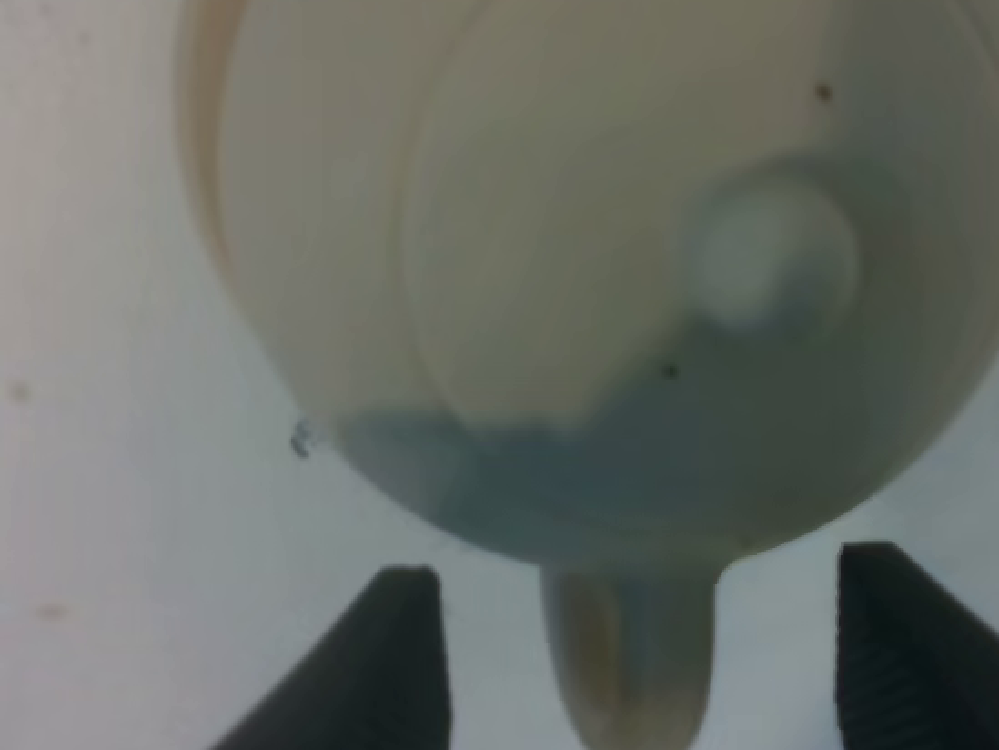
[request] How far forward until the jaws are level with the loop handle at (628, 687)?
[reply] That'd be 1.7 inches.
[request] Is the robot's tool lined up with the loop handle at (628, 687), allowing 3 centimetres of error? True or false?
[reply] false
